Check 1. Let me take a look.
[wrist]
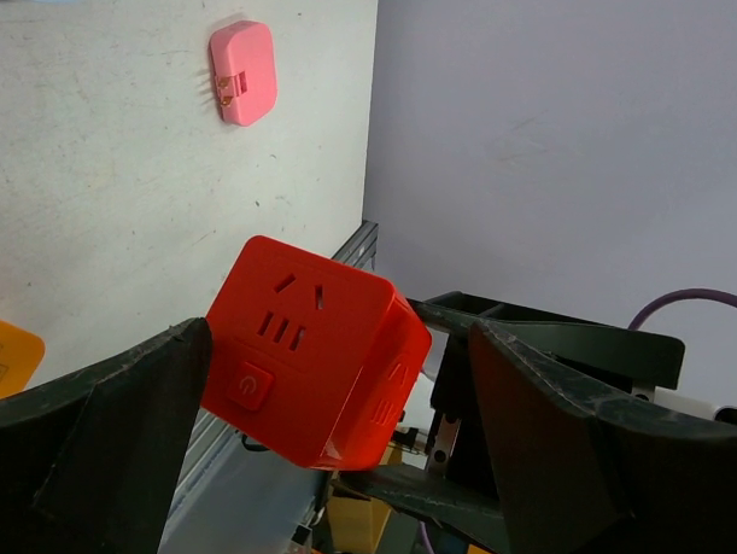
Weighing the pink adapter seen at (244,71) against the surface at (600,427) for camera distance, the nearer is the surface at (600,427).
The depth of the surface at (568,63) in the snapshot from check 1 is 57cm.
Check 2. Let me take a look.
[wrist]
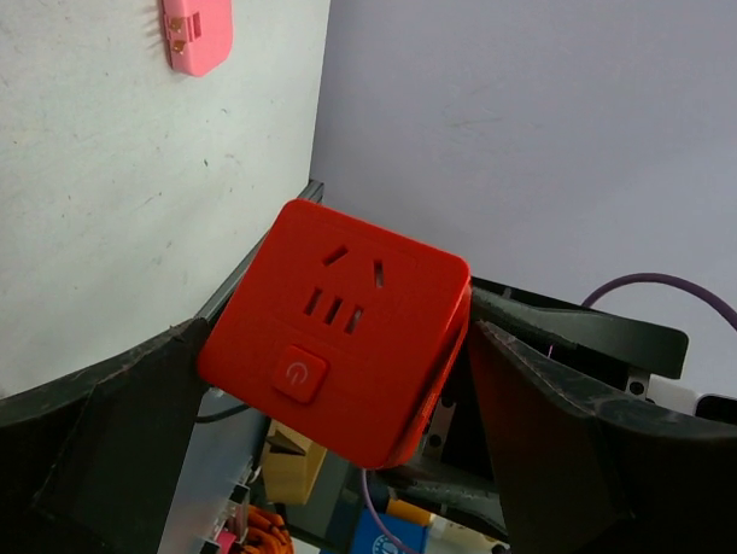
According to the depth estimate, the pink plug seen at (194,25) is 29cm from the camera.
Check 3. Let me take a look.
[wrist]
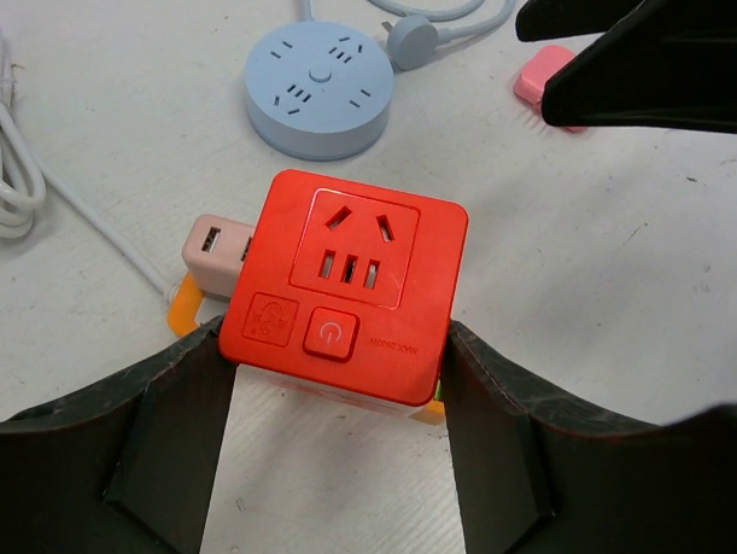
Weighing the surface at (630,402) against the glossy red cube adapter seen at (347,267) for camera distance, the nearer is the glossy red cube adapter seen at (347,267).
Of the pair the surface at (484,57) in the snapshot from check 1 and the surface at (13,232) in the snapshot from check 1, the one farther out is the surface at (484,57) in the snapshot from check 1.
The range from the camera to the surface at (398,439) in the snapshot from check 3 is 26cm.
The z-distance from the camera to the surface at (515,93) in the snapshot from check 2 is 60cm.
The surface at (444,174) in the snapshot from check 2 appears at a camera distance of 69cm.
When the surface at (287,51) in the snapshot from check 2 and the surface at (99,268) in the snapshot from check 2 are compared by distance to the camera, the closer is the surface at (99,268) in the snapshot from check 2.
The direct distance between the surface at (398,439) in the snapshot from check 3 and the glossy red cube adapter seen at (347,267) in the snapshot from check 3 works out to 16cm.
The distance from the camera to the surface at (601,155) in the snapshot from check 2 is 62cm.
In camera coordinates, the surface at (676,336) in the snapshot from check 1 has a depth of 70cm.
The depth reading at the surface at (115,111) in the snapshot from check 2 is 26cm.
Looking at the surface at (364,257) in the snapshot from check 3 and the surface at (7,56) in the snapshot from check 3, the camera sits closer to the surface at (364,257) in the snapshot from check 3.
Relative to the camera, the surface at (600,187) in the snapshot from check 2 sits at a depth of 64cm.
